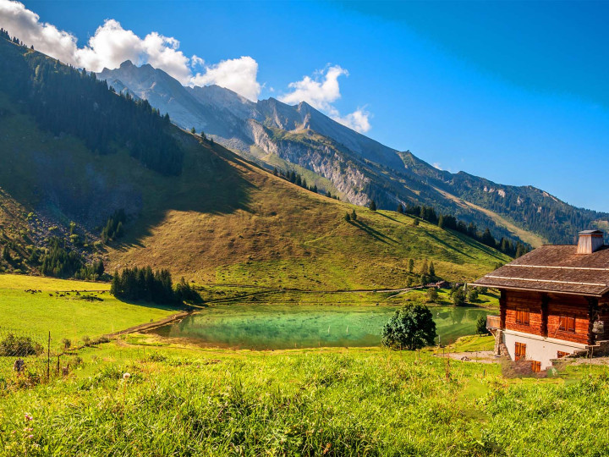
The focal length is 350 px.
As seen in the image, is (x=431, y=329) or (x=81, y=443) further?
(x=431, y=329)

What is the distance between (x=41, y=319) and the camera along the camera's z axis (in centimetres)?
5962

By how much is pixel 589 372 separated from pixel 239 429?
17675 millimetres

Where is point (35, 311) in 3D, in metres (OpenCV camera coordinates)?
(-49.59, 15.18, 64.25)

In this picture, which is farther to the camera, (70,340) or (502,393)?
(70,340)

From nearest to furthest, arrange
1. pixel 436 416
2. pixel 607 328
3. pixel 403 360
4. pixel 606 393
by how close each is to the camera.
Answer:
1. pixel 436 416
2. pixel 606 393
3. pixel 403 360
4. pixel 607 328

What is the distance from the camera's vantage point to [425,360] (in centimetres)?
1823

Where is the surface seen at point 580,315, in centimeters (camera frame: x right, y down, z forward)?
(2136, 671, 2700)

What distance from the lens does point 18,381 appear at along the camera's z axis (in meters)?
11.5

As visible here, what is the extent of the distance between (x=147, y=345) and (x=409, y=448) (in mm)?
55203

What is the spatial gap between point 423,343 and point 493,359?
15.0 metres

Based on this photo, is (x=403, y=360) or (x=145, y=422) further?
(x=403, y=360)

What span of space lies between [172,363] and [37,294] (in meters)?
82.1

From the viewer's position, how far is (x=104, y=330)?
6438 centimetres

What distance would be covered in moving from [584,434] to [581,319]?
23856 millimetres

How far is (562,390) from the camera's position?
11719 mm

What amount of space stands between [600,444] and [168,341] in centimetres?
6346

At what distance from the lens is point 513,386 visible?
12867mm

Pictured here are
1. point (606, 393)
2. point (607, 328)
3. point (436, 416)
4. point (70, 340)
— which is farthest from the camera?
point (70, 340)

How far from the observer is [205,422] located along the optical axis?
19.6 ft

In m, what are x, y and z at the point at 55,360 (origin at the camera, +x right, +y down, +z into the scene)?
(-18.78, 9.92, 26.31)

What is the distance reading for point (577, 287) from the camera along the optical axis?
26.0 metres

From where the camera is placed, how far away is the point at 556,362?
19594 millimetres
